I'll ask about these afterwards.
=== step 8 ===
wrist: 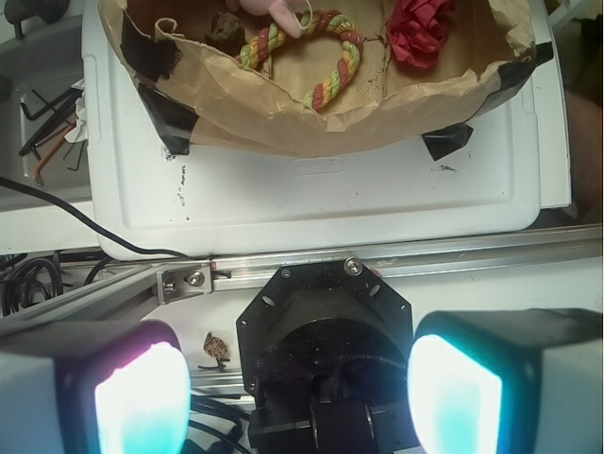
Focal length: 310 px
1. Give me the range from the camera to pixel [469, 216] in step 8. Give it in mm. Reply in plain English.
Approximately 276 mm.
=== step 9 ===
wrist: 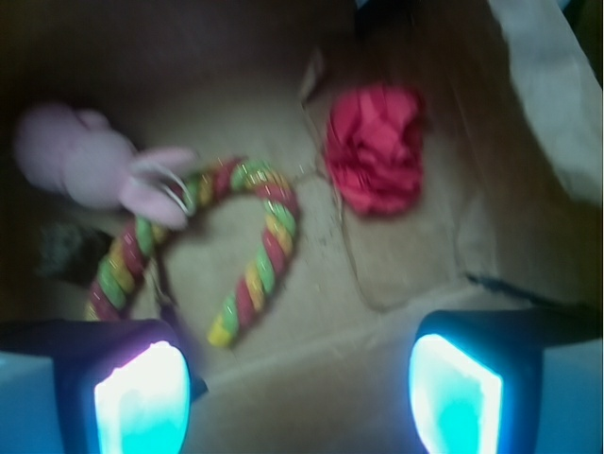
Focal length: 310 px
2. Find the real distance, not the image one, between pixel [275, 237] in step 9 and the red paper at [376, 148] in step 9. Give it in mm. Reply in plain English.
approx 66 mm
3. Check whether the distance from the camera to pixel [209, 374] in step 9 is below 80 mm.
No
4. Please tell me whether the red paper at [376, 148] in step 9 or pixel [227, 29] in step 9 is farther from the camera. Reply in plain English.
It would be pixel [227, 29] in step 9.
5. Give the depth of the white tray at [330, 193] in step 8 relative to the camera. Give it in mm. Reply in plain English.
Close to 281 mm.
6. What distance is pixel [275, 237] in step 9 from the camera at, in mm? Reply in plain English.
The depth is 163 mm.
